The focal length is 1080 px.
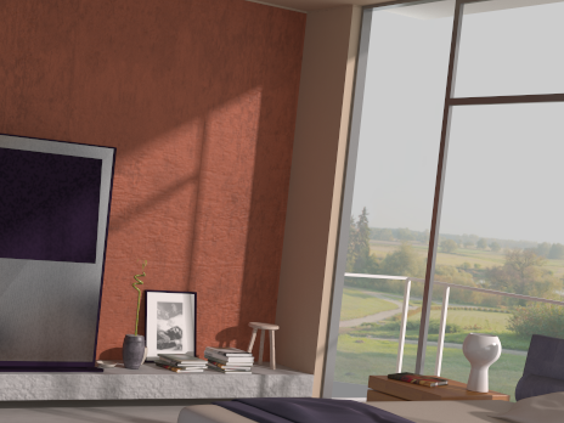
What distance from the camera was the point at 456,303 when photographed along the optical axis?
2521cm

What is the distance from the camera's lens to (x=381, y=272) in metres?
25.3

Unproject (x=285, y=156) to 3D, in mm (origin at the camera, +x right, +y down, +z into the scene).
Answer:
(19, -450, 8880)

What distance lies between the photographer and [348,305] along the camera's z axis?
25343mm

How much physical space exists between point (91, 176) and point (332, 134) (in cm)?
207

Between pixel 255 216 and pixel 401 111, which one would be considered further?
pixel 401 111

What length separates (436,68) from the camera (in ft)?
82.9

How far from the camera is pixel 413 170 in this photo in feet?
82.9

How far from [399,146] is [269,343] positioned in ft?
55.2

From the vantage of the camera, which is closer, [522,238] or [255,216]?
[255,216]

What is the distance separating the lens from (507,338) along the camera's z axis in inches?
990

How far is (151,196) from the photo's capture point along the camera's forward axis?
817 cm

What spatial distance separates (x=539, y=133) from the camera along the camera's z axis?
25133 mm

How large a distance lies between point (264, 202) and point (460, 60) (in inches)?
681

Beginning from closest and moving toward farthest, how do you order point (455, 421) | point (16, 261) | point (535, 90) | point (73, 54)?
point (455, 421) → point (16, 261) → point (73, 54) → point (535, 90)

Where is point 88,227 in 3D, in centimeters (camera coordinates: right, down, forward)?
(-134, 11, 739)

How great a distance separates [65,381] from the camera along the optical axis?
7.19 meters

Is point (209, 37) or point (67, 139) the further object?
point (209, 37)

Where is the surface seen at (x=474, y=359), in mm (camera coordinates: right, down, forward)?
(1133, 877, 6504)

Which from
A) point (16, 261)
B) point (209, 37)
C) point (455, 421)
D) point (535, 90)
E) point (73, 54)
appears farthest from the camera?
point (535, 90)

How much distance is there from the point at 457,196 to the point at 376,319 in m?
3.37

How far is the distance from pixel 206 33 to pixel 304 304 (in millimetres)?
2267

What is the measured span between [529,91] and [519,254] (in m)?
3.69
